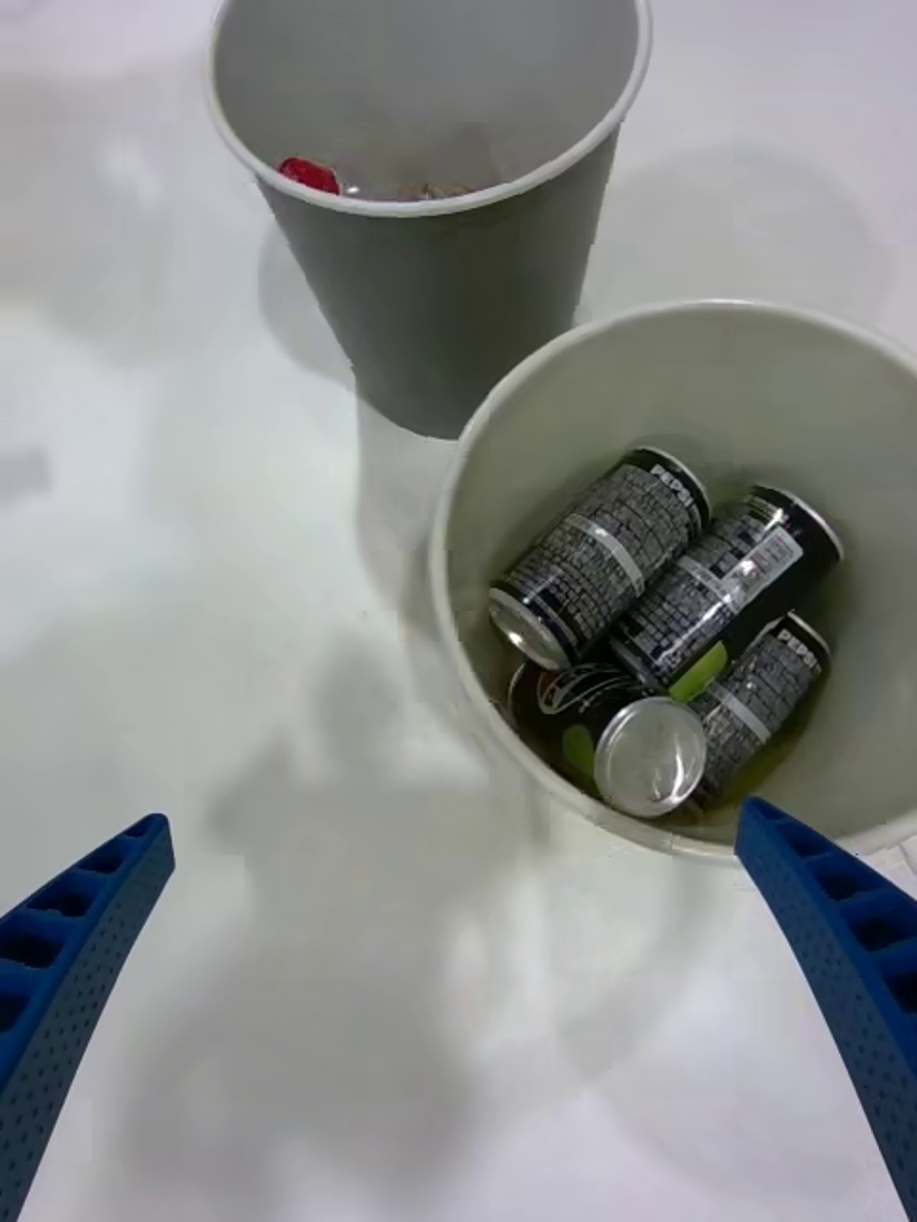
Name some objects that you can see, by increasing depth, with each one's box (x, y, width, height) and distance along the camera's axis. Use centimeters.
white bucket: [432, 302, 485, 555]; 31.0 cm
black soda can: [598, 485, 246, 216]; 34.2 cm
black soda can: [489, 447, 220, 221]; 34.5 cm
black soda can: [692, 613, 139, 193]; 35.1 cm
red wrapper: [279, 157, 63, 38]; 40.3 cm
gray bucket: [210, 0, 441, 437]; 43.0 cm

